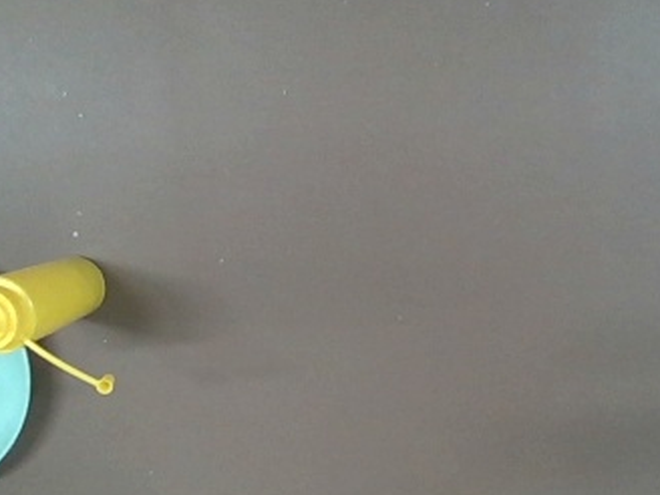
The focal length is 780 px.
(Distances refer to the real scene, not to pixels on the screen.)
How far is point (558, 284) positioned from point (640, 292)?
6.4 cm

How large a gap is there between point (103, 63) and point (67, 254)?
14.8 centimetres

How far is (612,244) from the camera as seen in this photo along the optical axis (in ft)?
1.942

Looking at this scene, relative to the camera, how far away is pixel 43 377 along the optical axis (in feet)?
2.028

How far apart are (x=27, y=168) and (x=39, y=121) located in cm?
3.7

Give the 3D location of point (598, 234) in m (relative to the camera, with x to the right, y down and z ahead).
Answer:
(0.204, -0.010, 0.592)

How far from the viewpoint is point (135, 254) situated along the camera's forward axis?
0.605m

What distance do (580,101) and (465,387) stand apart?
0.233 meters

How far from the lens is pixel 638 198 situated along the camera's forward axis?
23.14 inches

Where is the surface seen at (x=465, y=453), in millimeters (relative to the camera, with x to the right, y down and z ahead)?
(108, 164, 611)

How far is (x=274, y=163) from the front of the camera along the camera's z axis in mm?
595

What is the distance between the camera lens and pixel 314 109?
59.1 cm

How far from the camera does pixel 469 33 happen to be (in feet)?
1.908

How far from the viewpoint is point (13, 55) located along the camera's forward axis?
1.953 ft

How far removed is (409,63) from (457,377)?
242 millimetres

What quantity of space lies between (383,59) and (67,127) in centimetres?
24.4

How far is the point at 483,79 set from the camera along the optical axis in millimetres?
584

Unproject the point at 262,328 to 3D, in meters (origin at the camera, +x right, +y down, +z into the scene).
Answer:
(-0.053, 0.064, 0.607)
